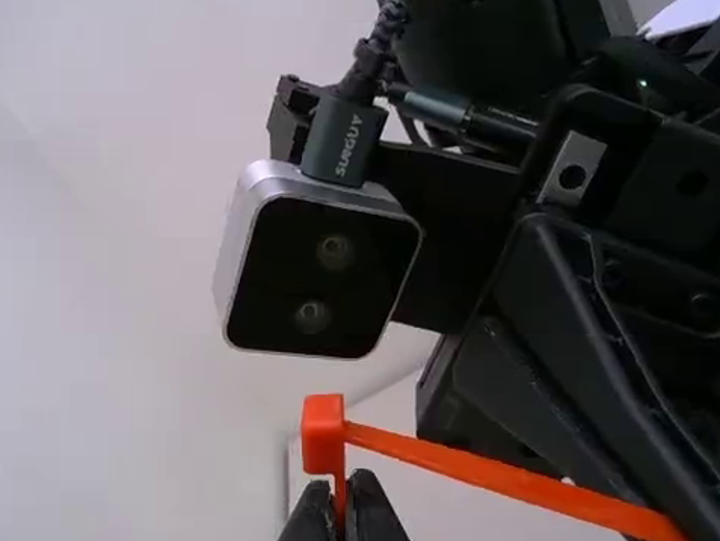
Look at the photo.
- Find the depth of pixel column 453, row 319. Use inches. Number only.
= 6.6
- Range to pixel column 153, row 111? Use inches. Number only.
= 33.5
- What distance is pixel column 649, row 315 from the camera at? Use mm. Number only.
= 126
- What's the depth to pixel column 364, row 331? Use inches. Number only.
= 6.0
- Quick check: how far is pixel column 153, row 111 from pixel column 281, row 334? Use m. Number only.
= 0.799
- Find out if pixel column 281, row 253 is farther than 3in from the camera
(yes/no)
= Yes.
